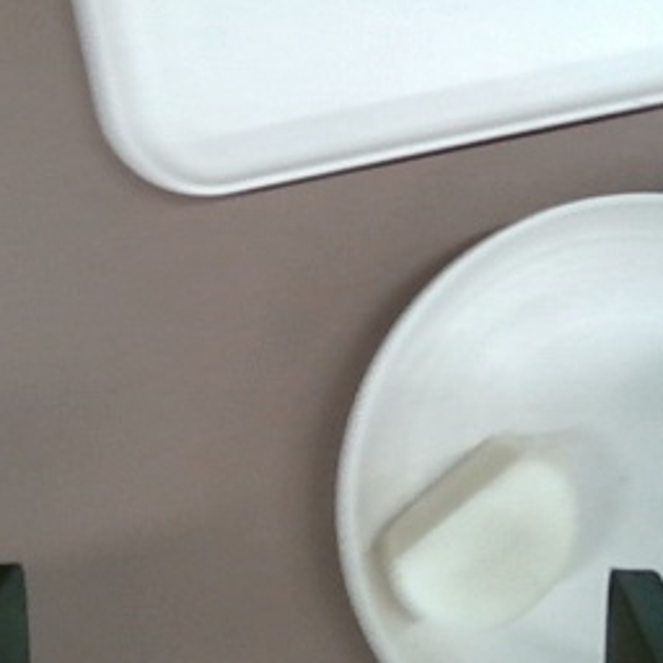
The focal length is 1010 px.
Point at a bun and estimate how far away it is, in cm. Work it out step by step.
Pixel: (485, 529)
Edges: (406, 613), (565, 472)
Apparent span = √((565 - 406)² + (613 - 472)²) = 213 px
Actual span ≈ 6.7 cm
Distance = focal length × actual span / apparent span = 1010 × 6.7 / 213 = 31.8 cm
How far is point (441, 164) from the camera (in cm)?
34.6
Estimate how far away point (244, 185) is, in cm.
33.2
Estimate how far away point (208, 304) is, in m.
0.341
